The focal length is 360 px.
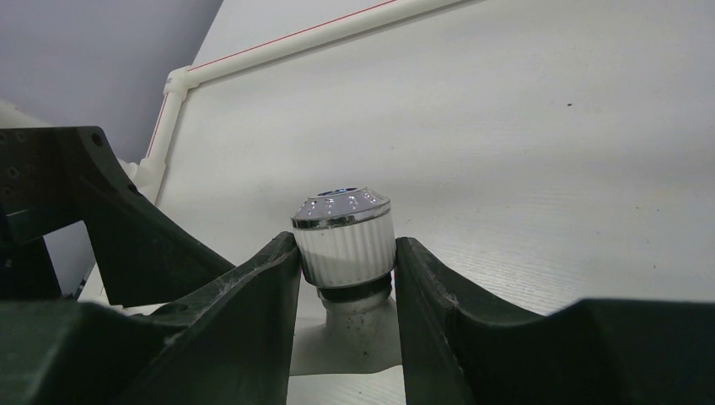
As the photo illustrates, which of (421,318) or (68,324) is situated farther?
(421,318)

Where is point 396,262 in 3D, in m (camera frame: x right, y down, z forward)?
(0.016, 0.024, 0.142)

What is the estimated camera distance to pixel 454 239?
325mm

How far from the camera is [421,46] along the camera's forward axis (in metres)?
0.426

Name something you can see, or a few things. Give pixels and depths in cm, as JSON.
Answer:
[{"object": "ribbed white knob", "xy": [343, 240], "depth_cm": 12.5}]

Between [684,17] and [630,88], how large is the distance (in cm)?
8.0

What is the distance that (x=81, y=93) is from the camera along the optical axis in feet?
1.779

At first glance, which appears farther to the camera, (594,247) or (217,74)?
(217,74)

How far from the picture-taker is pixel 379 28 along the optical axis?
46.8 cm

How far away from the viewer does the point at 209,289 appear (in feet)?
0.297

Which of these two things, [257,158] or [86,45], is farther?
[86,45]

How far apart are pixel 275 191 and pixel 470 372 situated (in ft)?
1.293

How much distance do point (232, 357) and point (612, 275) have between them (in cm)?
29.4

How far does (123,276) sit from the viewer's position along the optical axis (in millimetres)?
197

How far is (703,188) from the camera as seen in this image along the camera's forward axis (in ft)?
0.867

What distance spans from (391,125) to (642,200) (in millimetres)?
235

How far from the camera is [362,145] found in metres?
0.408

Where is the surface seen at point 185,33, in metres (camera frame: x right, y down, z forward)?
(-0.318, -0.316, 0.681)
